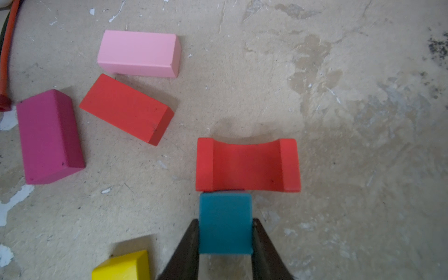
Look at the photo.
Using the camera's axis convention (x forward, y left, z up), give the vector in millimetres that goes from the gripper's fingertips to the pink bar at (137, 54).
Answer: (30, 67, 114)
